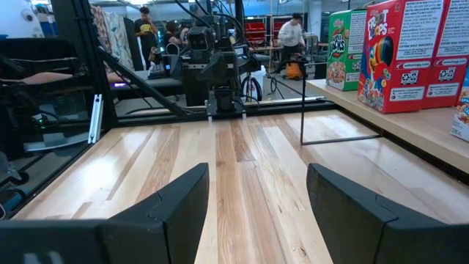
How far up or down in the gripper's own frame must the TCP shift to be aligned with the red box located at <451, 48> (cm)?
It's 5.3 cm up in the gripper's frame.

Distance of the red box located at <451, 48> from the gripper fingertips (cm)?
29.0 cm.

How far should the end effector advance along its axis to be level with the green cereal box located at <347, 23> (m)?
0.303 m along the approach axis.

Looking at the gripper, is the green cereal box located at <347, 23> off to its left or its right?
Right, as far as I can tell.

